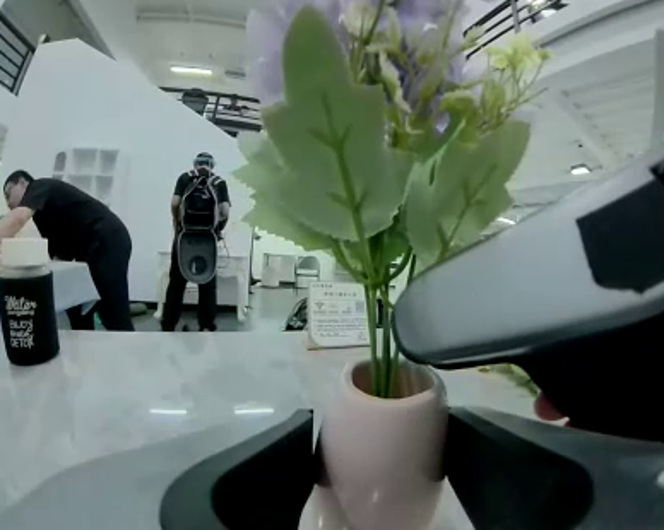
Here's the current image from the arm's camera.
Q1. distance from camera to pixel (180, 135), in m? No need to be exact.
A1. 2.98 m

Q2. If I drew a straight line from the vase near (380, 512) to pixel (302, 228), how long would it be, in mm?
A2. 103 mm

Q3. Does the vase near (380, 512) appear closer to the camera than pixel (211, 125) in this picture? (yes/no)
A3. yes

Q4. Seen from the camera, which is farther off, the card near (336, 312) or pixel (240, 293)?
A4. pixel (240, 293)

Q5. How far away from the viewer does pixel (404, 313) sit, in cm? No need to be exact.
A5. 7 cm

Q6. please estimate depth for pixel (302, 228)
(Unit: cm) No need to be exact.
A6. 9 cm

